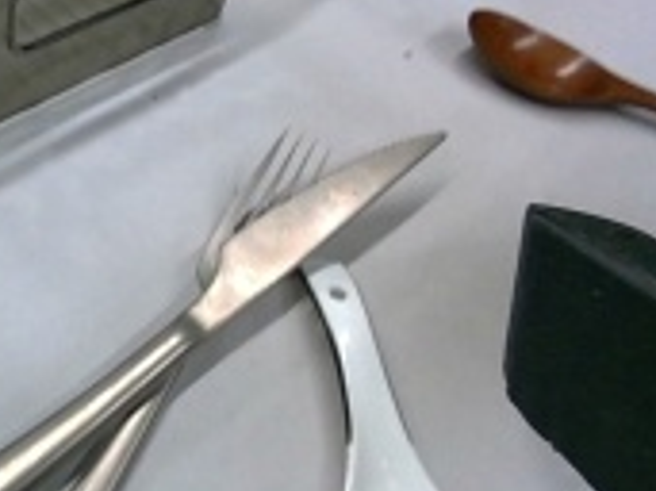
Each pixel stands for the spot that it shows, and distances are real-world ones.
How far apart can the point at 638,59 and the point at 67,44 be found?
0.899 ft

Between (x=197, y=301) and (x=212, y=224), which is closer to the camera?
(x=197, y=301)

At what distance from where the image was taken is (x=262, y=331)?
26.2 centimetres

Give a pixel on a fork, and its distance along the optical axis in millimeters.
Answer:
(258, 186), 298 millimeters

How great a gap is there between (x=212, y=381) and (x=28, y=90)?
0.120 meters

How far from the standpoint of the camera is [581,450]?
9.5 cm

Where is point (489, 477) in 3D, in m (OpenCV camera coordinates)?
(0.044, 0.066, 0.258)

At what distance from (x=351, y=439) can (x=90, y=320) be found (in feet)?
0.269

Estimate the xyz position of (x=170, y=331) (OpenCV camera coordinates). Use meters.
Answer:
(-0.045, 0.025, 0.237)

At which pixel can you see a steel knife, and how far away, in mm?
[193, 312], 242 mm

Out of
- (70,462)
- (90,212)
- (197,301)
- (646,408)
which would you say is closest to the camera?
(646,408)

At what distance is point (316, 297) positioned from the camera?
0.867 ft

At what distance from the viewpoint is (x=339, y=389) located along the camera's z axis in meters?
0.259

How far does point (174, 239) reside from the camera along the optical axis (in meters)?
0.272

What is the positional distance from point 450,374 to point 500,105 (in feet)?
0.458

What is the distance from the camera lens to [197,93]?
0.318 meters

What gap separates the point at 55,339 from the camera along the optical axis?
23.6 cm

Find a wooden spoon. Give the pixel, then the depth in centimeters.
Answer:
[573,82], 36.9 centimeters

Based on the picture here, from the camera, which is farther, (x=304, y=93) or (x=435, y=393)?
(x=304, y=93)

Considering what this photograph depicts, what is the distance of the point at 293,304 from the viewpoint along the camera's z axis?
0.273 m
